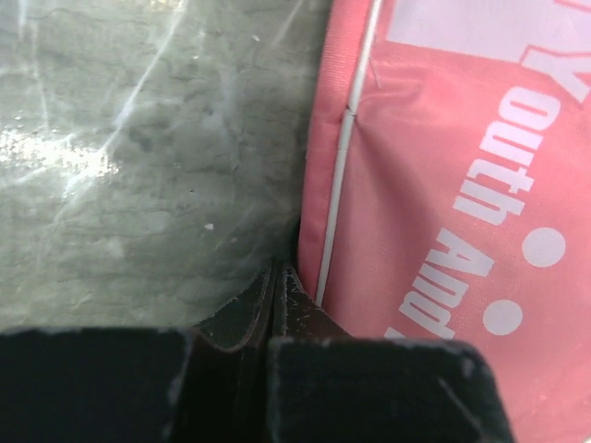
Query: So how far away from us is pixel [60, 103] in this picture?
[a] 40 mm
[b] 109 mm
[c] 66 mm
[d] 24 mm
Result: b
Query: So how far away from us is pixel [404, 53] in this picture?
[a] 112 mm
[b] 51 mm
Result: a
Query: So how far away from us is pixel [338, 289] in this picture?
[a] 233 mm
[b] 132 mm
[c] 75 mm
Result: b
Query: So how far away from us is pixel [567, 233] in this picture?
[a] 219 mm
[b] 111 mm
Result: b
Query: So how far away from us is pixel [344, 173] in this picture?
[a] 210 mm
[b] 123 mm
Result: b
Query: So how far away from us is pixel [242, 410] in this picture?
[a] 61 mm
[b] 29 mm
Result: a
